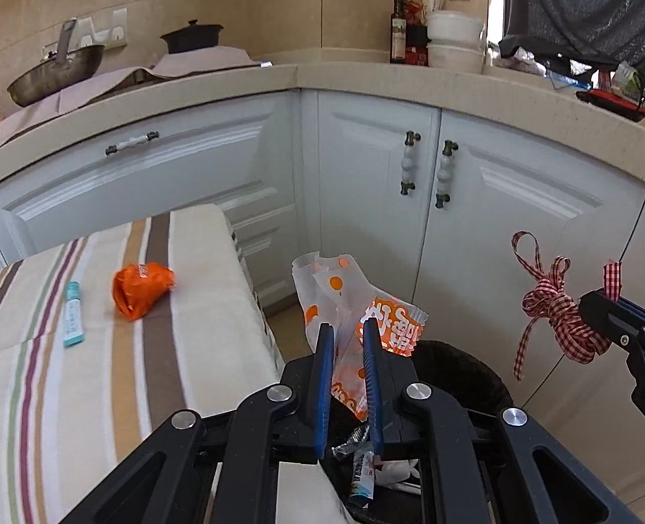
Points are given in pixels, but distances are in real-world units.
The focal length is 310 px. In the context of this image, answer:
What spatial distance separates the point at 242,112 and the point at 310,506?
71.2 centimetres

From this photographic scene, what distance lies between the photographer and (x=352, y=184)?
68.4 cm

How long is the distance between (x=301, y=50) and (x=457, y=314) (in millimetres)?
845

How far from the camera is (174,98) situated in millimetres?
513

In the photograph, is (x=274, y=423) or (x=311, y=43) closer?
(x=274, y=423)

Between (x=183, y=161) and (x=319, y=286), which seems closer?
(x=319, y=286)

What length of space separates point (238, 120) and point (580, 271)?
0.724 meters

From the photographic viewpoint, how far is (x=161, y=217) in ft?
1.303

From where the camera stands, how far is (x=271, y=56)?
0.915 metres

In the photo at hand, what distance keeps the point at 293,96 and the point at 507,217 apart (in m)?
0.563

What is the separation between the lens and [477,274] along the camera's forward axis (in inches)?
19.71

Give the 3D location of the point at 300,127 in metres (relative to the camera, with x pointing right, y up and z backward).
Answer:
(-0.060, 0.342, -0.746)

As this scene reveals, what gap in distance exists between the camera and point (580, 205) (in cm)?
30.5

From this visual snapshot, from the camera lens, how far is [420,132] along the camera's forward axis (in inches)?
18.86

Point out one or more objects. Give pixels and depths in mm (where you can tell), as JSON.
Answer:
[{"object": "crumpled orange wrapper", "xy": [140, 287], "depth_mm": 230}, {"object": "orange-and-white snack wrapper", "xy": [343, 290], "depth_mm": 155}, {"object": "striped tablecloth", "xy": [38, 397]}, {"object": "black bin", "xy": [460, 371], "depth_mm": 398}, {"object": "teal stick packet", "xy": [72, 313]}, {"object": "ribbon", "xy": [552, 310], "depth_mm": 143}]

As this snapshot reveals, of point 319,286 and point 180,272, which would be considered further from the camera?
point 180,272

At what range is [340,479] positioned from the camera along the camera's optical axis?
352 millimetres

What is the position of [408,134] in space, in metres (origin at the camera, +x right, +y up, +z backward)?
(0.140, 0.210, -0.469)
